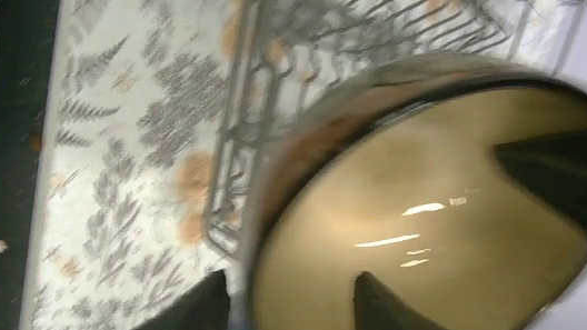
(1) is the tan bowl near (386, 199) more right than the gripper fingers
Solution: Yes.
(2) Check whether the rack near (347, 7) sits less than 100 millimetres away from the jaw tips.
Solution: No.
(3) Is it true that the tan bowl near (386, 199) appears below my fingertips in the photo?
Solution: No.
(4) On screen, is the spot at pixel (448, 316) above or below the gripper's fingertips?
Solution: Below.
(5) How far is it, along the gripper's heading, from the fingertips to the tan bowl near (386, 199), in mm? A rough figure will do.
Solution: Approx. 55 millimetres.
